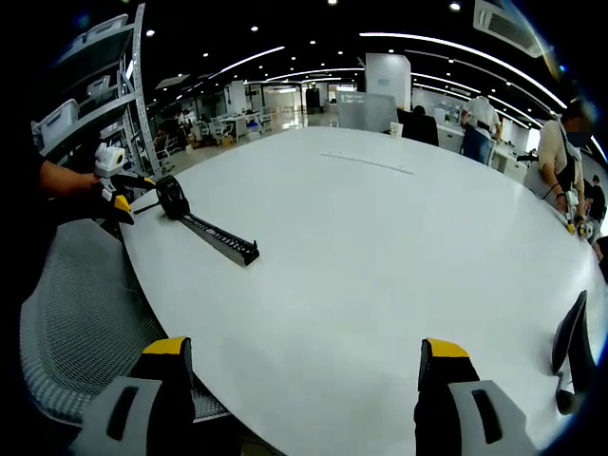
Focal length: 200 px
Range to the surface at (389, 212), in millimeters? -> Estimated at 305 millimeters.
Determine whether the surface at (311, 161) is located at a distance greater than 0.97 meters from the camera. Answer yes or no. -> no
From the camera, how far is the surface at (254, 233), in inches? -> About 11.2 inches from the camera.
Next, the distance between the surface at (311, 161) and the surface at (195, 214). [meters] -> Around 0.307 meters.
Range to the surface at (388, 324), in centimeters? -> 17.1 centimeters or so.
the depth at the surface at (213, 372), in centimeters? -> 13.9 centimeters, roughly.
